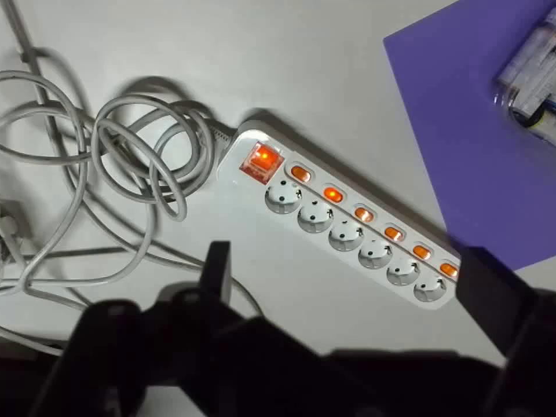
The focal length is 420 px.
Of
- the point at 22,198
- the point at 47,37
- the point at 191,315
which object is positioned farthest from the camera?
the point at 22,198

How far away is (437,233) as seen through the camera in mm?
514

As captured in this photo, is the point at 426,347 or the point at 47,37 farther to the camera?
the point at 426,347

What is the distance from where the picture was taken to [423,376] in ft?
0.297

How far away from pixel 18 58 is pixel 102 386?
430 mm

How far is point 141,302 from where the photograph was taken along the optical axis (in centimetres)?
54.8

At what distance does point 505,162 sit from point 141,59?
0.402m

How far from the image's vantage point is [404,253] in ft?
1.587

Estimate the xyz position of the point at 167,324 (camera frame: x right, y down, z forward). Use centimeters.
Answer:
(-2.9, 3.1, 11.1)

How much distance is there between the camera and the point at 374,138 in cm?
45.9

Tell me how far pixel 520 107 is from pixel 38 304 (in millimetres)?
595

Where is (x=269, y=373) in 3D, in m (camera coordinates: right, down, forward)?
(-0.002, 0.032, 0.082)

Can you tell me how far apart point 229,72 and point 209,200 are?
145 mm

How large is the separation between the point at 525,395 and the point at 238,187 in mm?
374

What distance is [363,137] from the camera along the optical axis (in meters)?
0.458

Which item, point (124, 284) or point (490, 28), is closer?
point (490, 28)

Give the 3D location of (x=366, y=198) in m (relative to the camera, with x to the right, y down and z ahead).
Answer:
(0.093, -0.010, 0.452)

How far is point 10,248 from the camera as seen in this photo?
0.464 m

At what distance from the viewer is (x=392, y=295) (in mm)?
557

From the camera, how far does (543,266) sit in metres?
0.543

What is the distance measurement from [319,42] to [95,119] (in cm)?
24.0

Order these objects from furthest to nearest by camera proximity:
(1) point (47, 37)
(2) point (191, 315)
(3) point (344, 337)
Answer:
(3) point (344, 337) > (1) point (47, 37) > (2) point (191, 315)
